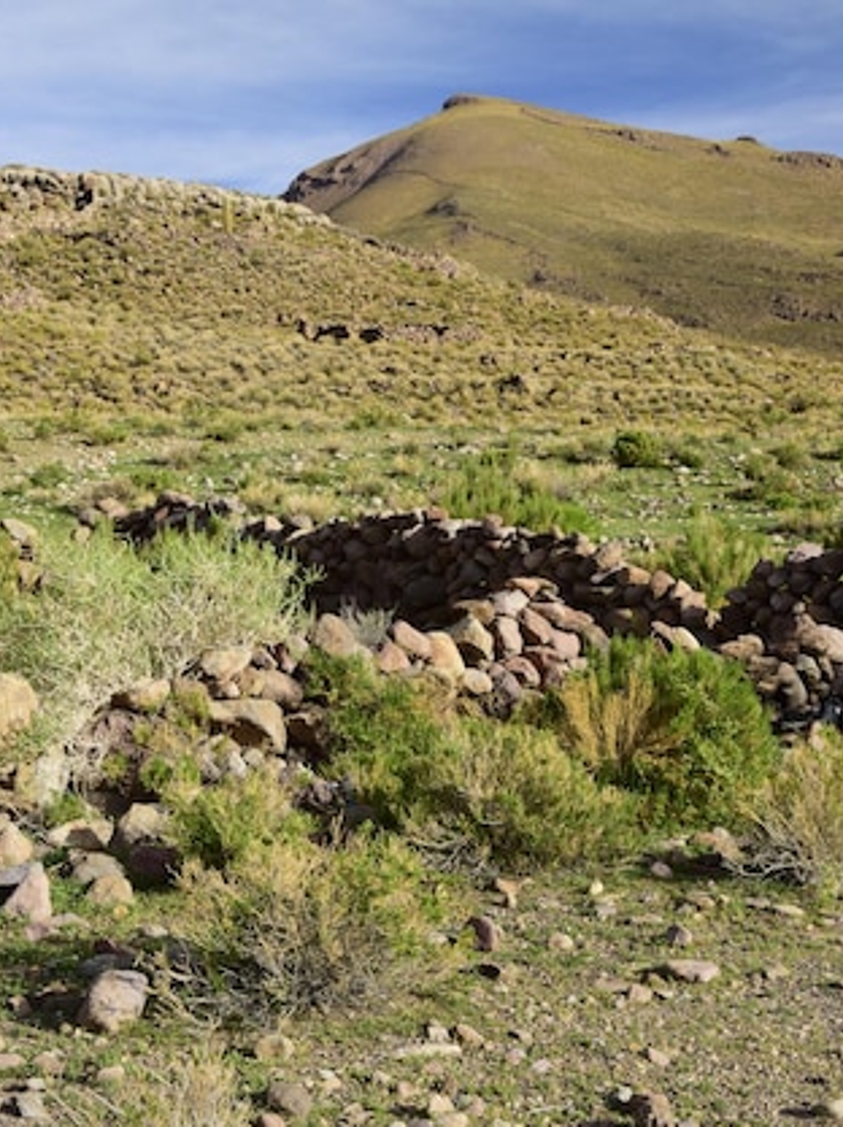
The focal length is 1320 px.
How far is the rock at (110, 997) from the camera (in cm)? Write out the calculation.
Endpoints: (82, 1001), (147, 1001)
True size ≈ 22.2 cm
Size in the image = 147 - 82 = 65 px
Distance from the camera = focal length · true size / size in the image = 1320 · 22.2 / 65 = 450.8 cm
